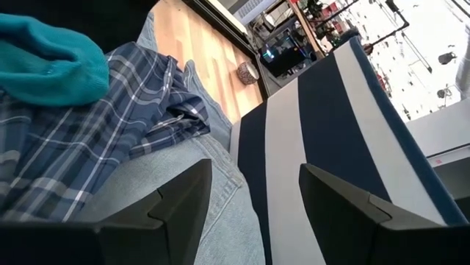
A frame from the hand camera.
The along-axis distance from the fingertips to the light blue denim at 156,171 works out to 0.07m.
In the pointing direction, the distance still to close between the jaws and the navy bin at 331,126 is 0.16m.
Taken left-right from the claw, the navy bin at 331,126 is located 0.10m to the right.
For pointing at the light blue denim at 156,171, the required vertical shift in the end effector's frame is down.
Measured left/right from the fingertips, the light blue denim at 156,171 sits 0.07m to the left.
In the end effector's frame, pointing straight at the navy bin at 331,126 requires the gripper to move down.
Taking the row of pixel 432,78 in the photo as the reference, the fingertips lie below it.
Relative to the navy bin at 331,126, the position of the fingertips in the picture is lower.
